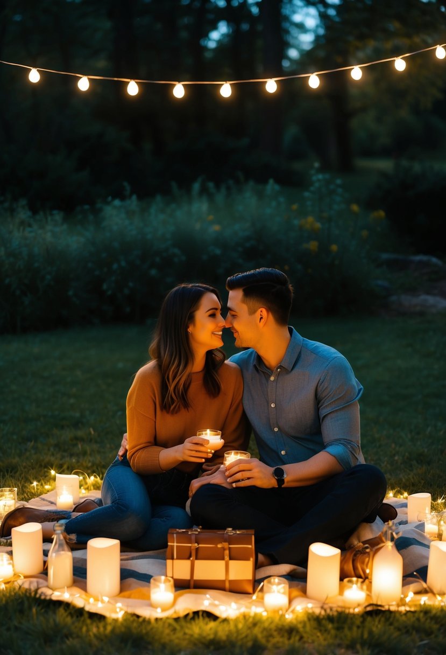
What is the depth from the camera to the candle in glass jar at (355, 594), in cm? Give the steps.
Edge pixels: (354, 577), (354, 608)
True size across the line of sight ~ 12.5 cm
Size in pixels = 608 - 577 = 31 px
Focal length ~ 750 px
Depth = focal length * true size / size in pixels = 750 * 12.5 / 31 = 302.4 cm
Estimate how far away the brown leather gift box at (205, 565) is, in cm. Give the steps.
Edge pixels: (166, 560), (255, 560)
True size across the line of sight ~ 37.9 cm
Size in pixels = 255 - 166 = 89 px
Depth = focal length * true size / size in pixels = 750 * 37.9 / 89 = 319.4 cm
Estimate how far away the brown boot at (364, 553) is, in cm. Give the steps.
Edge pixels: (340, 563), (384, 543)
True size across the line of sight ~ 21.2 cm
Size in pixels = sqrt((384 - 340)**2 + (563 - 543)**2) = 48 px
Depth = focal length * true size / size in pixels = 750 * 21.2 / 48 = 331.2 cm
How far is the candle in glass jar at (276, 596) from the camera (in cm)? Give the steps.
Edge pixels: (275, 576), (275, 612)
True size across the line of sight ~ 14.3 cm
Size in pixels = 612 - 576 = 36 px
Depth = focal length * true size / size in pixels = 750 * 14.3 / 36 = 297.9 cm
